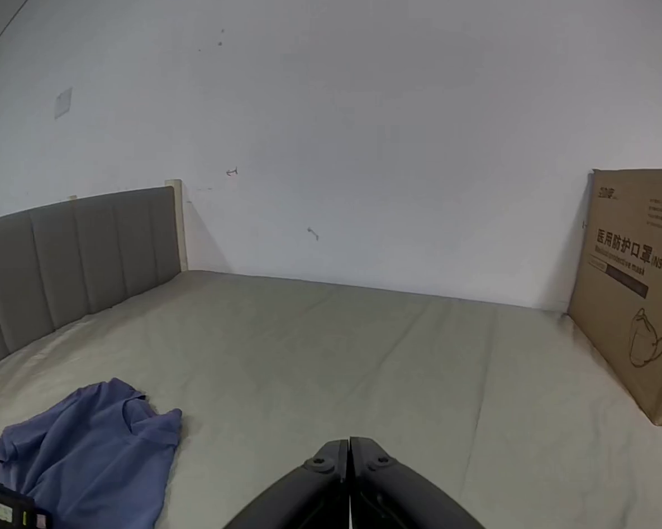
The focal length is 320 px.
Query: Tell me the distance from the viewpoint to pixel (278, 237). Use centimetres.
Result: Depth: 117 centimetres.
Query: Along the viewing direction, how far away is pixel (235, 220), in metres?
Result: 1.21 metres.
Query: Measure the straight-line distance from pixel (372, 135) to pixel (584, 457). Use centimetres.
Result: That's roughly 101 centimetres.
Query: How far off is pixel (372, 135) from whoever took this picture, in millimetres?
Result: The depth is 984 millimetres.
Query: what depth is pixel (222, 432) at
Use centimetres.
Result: Pixel (222, 432) sits about 41 centimetres away.
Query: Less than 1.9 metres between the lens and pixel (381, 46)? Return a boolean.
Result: True
